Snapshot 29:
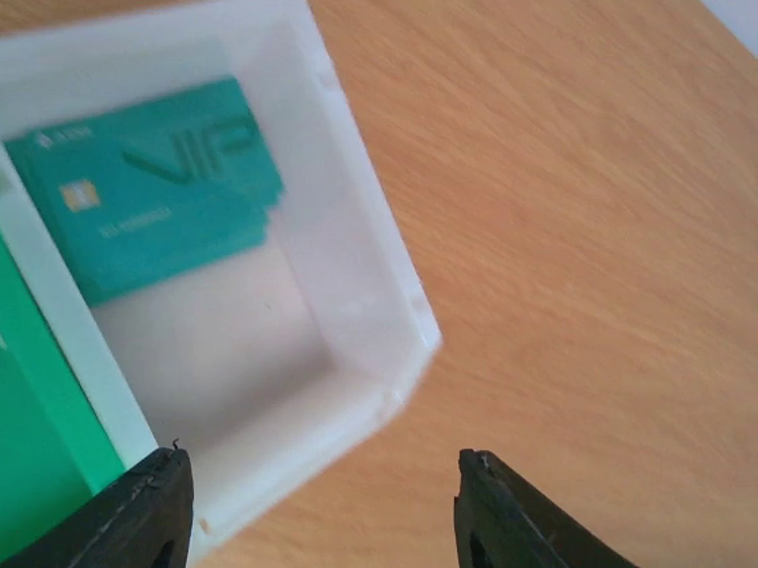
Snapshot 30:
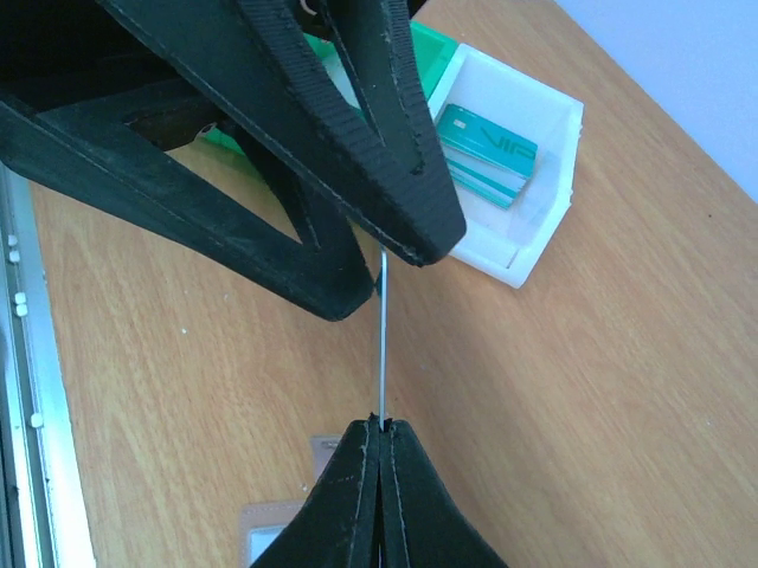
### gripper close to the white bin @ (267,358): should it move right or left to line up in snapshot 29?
left

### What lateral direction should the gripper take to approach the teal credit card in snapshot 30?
right

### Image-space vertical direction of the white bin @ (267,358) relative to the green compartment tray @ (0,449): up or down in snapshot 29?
up

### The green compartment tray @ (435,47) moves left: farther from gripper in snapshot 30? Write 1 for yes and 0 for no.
0

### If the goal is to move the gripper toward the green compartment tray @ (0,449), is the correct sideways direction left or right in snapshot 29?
left

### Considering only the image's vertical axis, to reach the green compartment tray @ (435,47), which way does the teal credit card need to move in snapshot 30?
up

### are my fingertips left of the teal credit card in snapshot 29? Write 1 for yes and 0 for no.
0

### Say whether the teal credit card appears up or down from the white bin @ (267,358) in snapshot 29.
up

